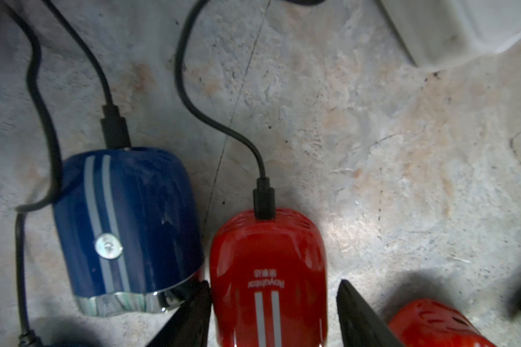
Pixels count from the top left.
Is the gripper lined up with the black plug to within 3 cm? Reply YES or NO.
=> NO
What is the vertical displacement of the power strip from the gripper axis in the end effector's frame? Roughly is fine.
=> 10 cm up.
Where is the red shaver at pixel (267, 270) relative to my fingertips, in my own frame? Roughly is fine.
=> 0 cm to the left, 2 cm up and 1 cm back in the gripper frame.
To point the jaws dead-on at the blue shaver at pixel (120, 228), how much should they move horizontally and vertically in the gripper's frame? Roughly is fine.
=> 6 cm to the left and 4 cm up, then it's aligned.
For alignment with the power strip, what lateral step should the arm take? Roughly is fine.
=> Just about 6 cm to the right.
